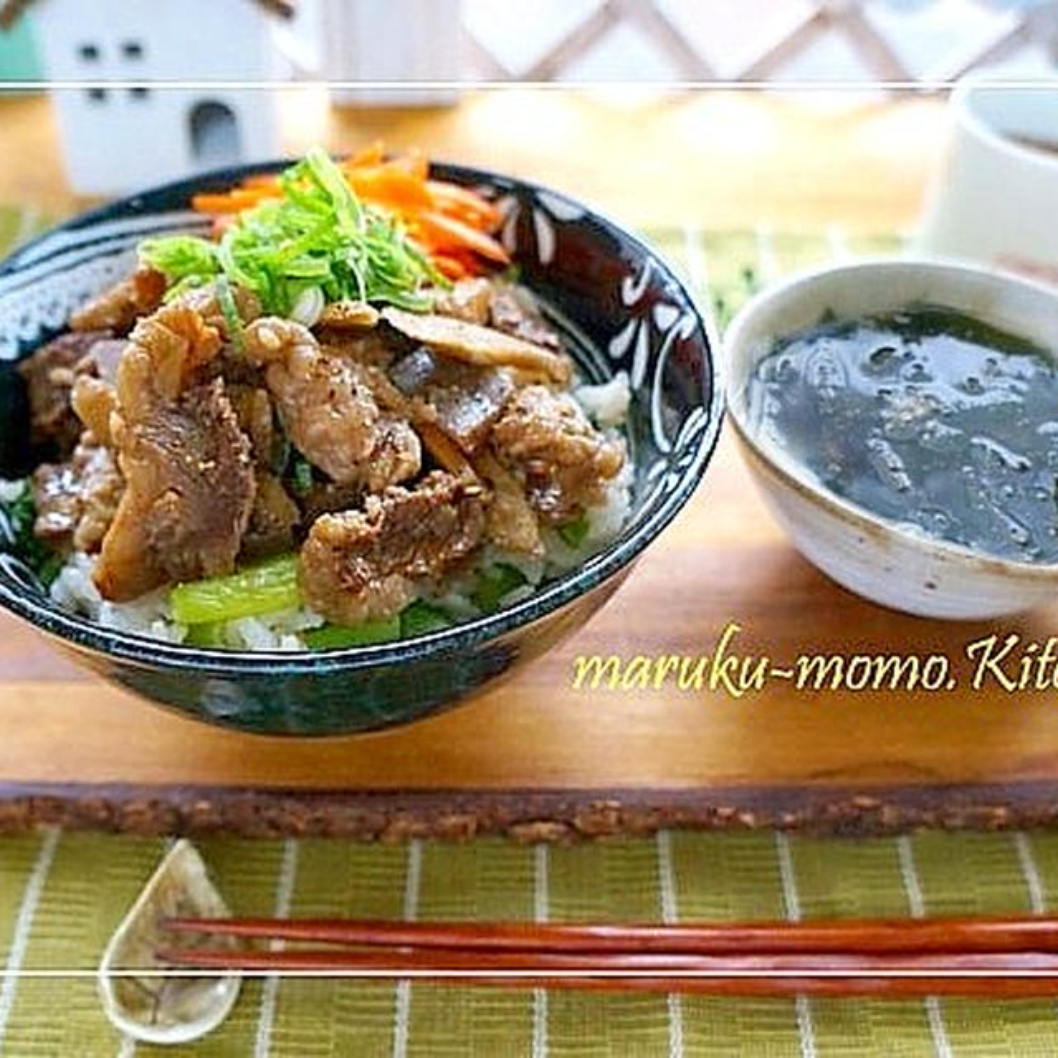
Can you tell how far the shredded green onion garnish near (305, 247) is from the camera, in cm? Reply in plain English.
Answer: Along the camera's viewing axis, the shredded green onion garnish near (305, 247) is 52.5 cm out.
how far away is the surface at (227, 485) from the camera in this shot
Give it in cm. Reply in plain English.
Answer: Looking through the camera, the surface at (227, 485) is about 49.7 cm away.
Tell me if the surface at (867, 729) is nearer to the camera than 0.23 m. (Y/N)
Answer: N
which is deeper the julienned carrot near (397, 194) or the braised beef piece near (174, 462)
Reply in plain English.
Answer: Of the julienned carrot near (397, 194) and the braised beef piece near (174, 462), the more remote from the camera is the julienned carrot.
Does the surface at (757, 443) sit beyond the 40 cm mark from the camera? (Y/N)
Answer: Y
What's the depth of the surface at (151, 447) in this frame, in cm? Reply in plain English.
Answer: The z-distance from the camera to the surface at (151, 447) is 49.4 cm.
